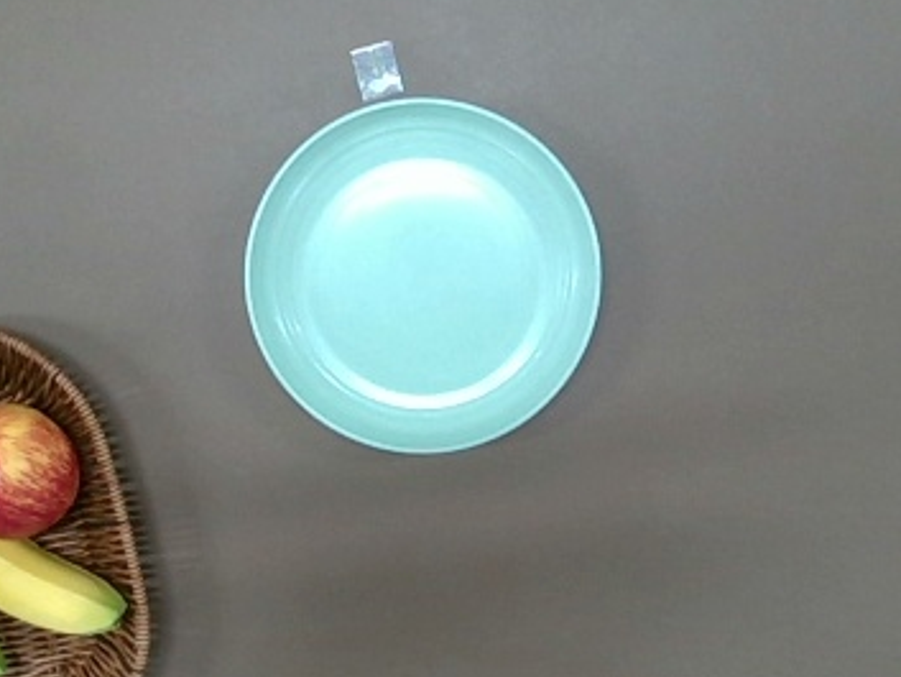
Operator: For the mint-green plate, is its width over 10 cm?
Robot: yep
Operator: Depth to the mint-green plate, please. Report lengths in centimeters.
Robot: 56.8 cm
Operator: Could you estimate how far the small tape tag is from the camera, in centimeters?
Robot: 56.2 cm
